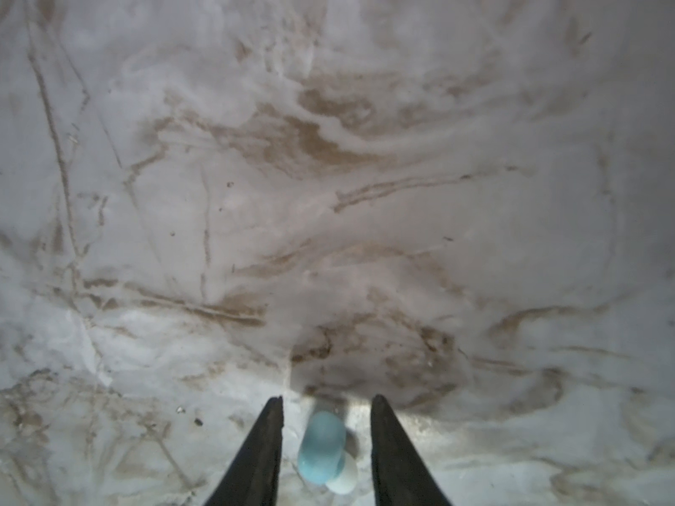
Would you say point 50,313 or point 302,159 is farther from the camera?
point 50,313

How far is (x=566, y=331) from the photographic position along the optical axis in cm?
8.8

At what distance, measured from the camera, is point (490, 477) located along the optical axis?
0.327ft

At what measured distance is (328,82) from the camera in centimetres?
8.6

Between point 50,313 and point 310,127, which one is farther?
point 50,313

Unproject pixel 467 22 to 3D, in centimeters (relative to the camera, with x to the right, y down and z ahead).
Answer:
(3.6, -6.0, 7.9)

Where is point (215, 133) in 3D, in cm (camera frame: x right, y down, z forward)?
(-4.2, -3.8, 9.4)

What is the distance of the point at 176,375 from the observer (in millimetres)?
113

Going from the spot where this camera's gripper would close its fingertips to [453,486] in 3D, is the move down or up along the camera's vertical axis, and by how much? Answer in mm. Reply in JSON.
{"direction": "down", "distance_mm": 28}

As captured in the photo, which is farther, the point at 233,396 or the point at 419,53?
the point at 233,396

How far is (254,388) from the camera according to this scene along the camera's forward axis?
0.356 feet

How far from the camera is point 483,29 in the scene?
78 millimetres

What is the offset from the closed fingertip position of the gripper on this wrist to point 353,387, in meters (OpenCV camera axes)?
(0.010, -0.004, 0.007)

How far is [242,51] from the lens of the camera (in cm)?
8.8

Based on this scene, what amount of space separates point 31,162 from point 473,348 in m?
0.177

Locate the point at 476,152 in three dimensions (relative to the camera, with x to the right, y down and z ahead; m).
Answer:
(0.040, -0.027, 0.084)

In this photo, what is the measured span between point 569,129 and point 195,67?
11.4cm

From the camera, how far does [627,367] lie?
3.44 inches

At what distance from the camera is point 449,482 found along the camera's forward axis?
0.336 feet

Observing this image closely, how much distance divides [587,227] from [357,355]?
0.254 ft

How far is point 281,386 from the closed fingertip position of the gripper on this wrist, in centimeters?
2.1

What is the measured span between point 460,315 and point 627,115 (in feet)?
0.218

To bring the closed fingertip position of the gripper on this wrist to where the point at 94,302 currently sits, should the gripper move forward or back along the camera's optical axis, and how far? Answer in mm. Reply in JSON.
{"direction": "forward", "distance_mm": 19}

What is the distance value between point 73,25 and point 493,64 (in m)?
0.140

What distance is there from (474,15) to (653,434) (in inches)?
5.00
